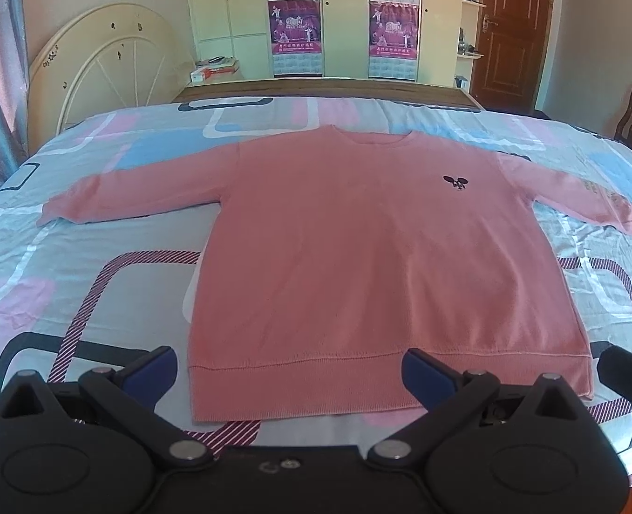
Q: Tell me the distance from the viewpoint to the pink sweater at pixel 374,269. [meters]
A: It's 0.387m away.
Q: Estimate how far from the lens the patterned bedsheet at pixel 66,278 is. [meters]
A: 0.383m, roughly.
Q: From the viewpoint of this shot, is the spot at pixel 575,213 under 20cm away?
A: no
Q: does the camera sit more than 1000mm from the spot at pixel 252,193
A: no
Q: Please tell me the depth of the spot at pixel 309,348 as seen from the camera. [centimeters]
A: 32.1cm, roughly.
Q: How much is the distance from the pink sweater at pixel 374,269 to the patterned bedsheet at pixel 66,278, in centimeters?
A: I'd say 40.5cm.
